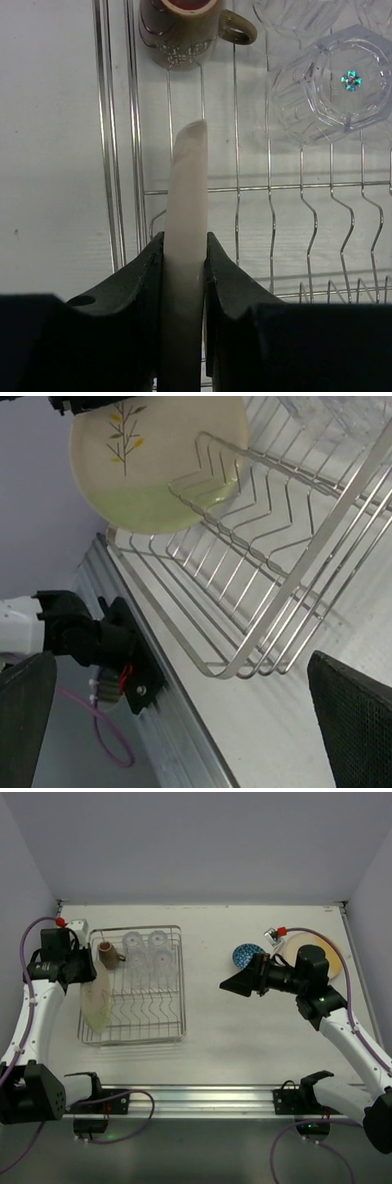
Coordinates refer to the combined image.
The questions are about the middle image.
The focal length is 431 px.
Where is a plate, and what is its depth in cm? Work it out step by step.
Location: (153, 443)
Endpoints: (70, 442), (247, 437)
Apparent span = √((247 - 70)² + (442 - 437)²) = 177 px
Real span ≈ 20.5 cm
Distance = focal length × real span / apparent span = 431 × 20.5 / 177 = 49.9 cm
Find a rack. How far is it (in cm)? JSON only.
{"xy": [368, 508], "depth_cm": 39.4}
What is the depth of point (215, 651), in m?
0.494
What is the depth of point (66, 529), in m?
0.814
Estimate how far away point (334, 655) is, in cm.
38.1
